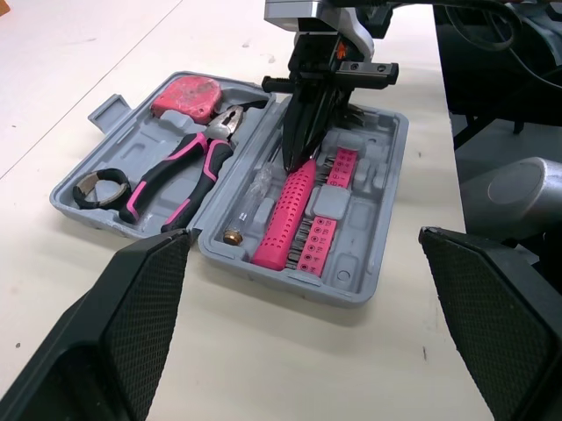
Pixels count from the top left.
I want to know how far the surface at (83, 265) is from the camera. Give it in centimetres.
It's roughly 24.5 cm from the lens.

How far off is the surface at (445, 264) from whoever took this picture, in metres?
The surface at (445, 264) sits about 0.090 m away.

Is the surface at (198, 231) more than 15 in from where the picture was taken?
nope

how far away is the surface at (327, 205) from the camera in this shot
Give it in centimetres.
I'd estimate 25.1 cm.

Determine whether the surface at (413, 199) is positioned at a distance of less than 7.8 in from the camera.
nope

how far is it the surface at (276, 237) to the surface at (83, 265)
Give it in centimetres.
Approximately 13.9 cm.

